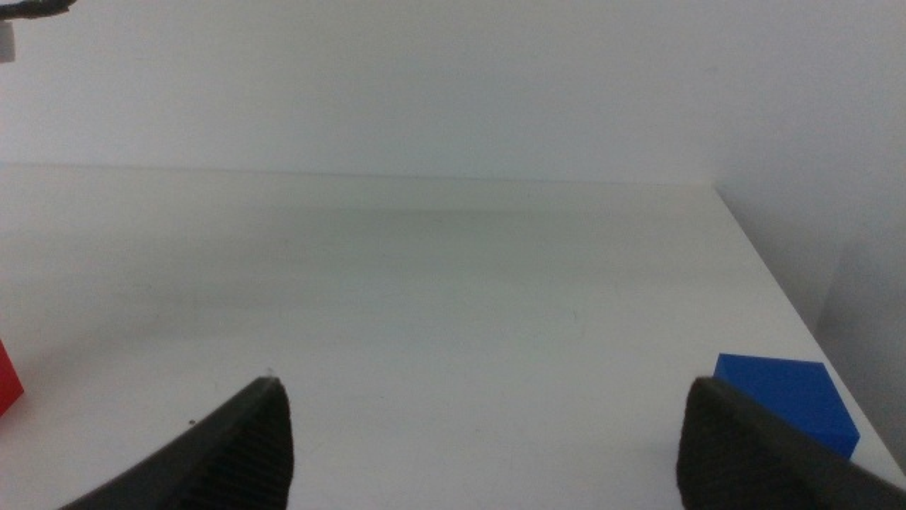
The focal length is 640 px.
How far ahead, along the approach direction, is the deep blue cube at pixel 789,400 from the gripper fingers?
approximately 143 mm
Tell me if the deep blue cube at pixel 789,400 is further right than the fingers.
yes
